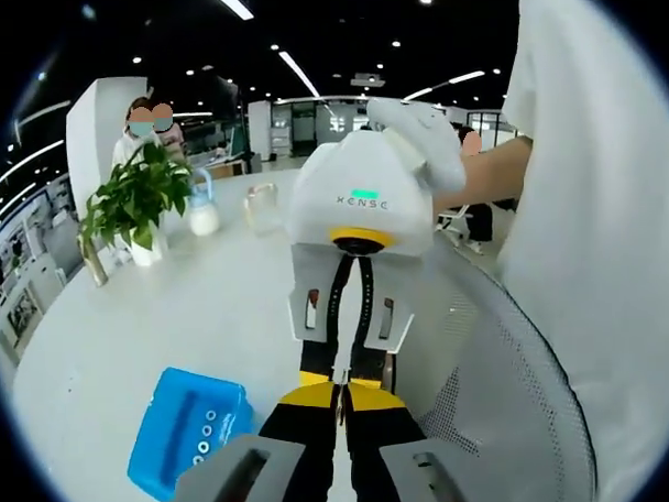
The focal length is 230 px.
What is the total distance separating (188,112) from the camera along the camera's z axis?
361.2cm

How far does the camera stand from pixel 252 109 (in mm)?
4789

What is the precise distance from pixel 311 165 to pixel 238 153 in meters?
1.826

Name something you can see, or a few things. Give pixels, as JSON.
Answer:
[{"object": "container", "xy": [165, 446]}]

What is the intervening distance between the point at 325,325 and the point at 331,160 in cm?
9.9

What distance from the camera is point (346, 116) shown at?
4.911 m

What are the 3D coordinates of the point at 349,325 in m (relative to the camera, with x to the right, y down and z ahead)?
(0.023, 0.114, 0.344)

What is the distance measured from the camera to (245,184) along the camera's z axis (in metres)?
1.225

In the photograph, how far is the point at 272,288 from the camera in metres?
0.427

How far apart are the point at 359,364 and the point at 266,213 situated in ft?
1.695

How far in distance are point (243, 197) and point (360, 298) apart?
81.6 cm

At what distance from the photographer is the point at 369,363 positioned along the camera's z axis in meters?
0.135

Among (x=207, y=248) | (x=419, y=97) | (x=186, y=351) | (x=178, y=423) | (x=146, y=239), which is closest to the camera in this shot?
(x=178, y=423)

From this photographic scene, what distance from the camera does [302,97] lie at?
462.2cm

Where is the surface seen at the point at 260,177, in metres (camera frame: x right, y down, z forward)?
(-0.468, -0.466, 1.364)

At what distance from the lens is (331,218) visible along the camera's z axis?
0.284ft

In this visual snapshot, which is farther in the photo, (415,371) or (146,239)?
(146,239)

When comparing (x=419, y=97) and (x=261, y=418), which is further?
(x=419, y=97)
